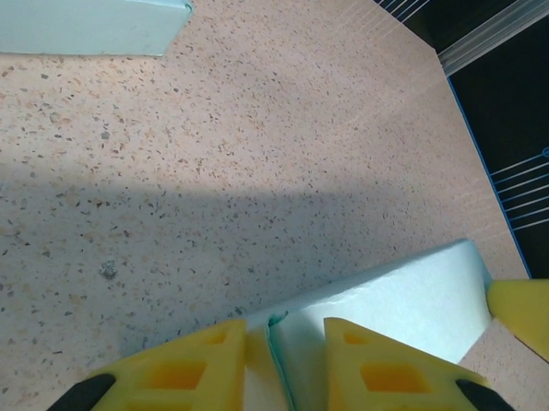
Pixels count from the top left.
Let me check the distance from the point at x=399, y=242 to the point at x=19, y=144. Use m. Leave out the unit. 0.305
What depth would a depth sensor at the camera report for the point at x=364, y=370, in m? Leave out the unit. 0.066
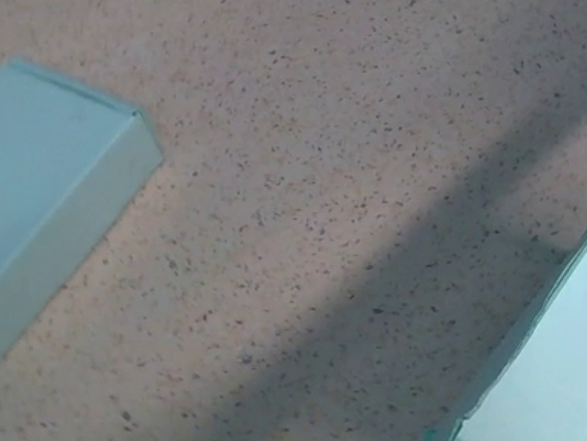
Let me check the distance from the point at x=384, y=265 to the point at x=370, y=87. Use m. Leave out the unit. 0.134
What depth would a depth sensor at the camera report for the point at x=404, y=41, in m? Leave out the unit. 0.411
